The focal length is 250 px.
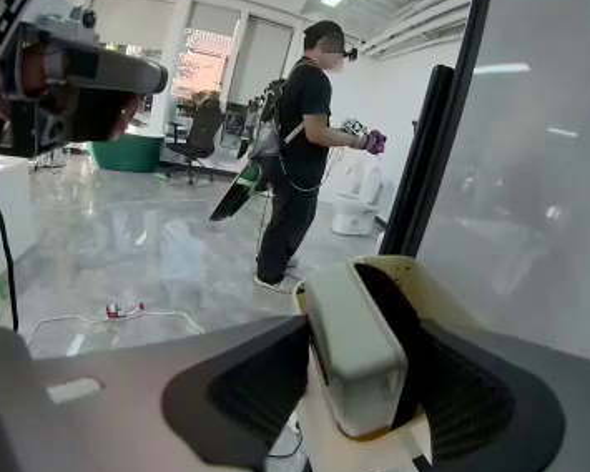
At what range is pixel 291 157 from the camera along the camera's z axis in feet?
3.849

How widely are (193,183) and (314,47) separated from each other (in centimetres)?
292.6

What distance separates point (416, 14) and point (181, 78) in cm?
355.3

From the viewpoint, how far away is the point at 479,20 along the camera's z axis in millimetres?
122

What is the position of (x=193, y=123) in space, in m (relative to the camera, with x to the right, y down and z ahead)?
(-1.550, -1.573, 3.479)

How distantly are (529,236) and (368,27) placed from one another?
14.663 ft

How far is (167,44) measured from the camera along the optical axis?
10.302 ft

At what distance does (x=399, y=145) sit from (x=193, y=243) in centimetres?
266.7

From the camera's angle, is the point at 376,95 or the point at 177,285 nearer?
the point at 177,285

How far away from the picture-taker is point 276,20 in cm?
324.2

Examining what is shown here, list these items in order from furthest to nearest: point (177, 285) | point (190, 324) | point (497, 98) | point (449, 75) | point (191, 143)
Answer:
point (191, 143), point (177, 285), point (190, 324), point (449, 75), point (497, 98)

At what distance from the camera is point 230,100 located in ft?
12.725

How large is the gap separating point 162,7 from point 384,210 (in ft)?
15.040

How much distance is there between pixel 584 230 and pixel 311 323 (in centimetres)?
14.5

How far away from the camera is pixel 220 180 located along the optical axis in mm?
3927

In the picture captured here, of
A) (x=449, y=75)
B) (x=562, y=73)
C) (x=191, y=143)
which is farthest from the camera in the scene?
(x=191, y=143)

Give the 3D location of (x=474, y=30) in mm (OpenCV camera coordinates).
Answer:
(141, -171, 129)

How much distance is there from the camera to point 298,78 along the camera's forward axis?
1038mm

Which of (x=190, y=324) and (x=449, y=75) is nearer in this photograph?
(x=449, y=75)

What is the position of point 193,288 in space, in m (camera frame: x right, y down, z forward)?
(-0.655, 0.340, 1.647)

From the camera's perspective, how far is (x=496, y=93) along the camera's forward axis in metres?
0.122

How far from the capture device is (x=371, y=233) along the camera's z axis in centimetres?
278.3

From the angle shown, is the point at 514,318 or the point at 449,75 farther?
the point at 449,75
